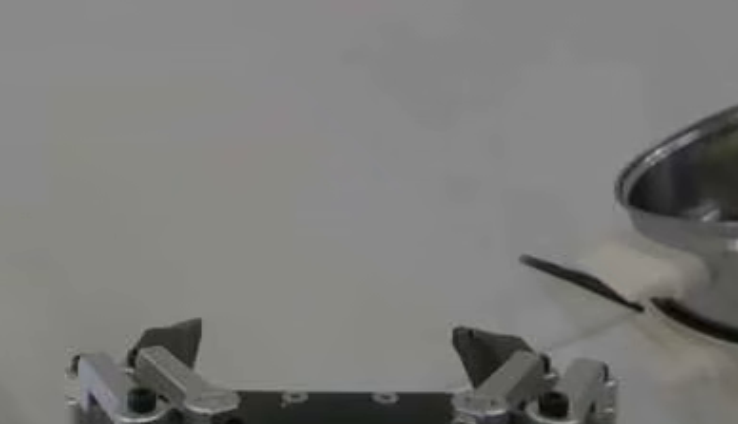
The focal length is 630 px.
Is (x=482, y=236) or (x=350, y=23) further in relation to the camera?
(x=482, y=236)

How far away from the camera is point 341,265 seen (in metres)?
0.70

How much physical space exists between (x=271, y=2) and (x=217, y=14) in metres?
0.06

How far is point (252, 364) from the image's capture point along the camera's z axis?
0.72 metres

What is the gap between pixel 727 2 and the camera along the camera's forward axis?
2.214ft

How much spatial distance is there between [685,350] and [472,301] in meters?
0.32

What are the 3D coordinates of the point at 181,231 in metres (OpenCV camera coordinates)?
(-0.210, 0.021, 0.683)

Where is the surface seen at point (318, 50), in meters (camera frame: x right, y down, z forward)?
(-0.054, -0.170, 0.652)

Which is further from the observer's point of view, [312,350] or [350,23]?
[312,350]

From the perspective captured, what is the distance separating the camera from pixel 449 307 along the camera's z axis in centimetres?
71.9

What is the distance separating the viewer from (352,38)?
65.2 cm

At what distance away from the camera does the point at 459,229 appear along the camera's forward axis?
701 millimetres

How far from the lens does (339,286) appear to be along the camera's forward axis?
70.6 centimetres

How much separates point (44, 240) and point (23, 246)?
1.04 inches

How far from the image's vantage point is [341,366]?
28.56 inches

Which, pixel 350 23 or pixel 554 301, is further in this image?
pixel 554 301

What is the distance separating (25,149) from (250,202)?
0.26 metres

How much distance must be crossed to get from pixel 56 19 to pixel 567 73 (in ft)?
1.79

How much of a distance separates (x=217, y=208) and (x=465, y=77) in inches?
11.84

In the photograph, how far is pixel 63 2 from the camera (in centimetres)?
62.7

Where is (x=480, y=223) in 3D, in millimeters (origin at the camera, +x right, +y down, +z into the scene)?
(119, 12, 701)
